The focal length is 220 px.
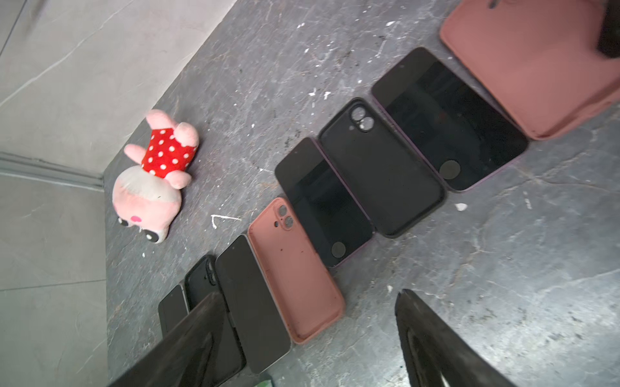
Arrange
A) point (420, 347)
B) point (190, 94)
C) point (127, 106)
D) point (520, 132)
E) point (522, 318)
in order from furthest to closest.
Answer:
1. point (127, 106)
2. point (190, 94)
3. point (520, 132)
4. point (522, 318)
5. point (420, 347)

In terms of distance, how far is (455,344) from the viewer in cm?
6.5

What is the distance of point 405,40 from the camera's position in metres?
0.26

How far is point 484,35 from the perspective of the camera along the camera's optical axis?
221mm

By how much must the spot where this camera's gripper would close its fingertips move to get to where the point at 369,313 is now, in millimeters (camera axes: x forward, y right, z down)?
(122, 60, 70)

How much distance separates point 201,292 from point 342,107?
0.33 m

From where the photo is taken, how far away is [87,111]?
524 millimetres

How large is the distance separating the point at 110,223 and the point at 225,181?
40.5cm

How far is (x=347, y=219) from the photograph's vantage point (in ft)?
0.81

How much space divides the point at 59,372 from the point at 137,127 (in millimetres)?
511

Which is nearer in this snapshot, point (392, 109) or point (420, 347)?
point (420, 347)

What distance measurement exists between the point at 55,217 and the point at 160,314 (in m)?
0.44

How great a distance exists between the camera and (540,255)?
0.17 meters

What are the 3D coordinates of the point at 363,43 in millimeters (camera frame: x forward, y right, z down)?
(289, 72, -176)

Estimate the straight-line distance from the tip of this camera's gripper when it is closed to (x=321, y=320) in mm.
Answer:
167

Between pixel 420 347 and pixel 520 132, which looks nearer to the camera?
pixel 420 347

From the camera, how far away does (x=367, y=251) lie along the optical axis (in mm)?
231

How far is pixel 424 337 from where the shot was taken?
0.243 ft

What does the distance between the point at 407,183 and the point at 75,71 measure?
68.4cm

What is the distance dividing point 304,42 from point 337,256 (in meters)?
0.31

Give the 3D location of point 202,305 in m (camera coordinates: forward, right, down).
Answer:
(0.082, -0.040, 0.043)

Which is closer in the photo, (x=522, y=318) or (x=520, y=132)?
(x=522, y=318)

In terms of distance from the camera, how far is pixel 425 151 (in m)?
0.22

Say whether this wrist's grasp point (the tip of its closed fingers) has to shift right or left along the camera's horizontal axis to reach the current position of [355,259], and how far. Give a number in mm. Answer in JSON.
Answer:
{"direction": "right", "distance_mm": 50}

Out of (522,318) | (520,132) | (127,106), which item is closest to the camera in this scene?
(522,318)

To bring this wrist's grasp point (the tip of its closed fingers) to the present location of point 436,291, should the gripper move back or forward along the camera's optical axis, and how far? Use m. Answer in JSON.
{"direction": "forward", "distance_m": 0.100}

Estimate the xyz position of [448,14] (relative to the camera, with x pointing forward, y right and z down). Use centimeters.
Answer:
(24.4, 15.6, -17.9)
